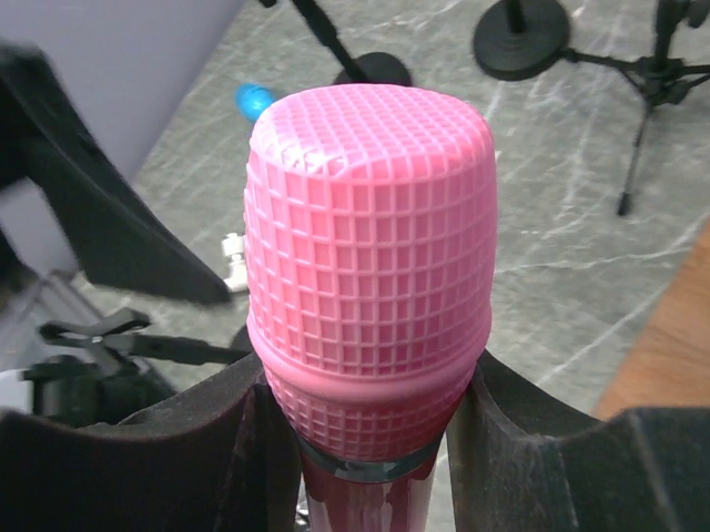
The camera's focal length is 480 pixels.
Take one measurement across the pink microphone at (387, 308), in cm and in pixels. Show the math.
True size ≈ 4.1 cm
Edges: (250, 308), (490, 308)
Apparent size = 490 - 250 = 240 px
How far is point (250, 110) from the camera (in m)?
0.627
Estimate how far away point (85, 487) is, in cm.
4.5
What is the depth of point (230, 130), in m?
0.688
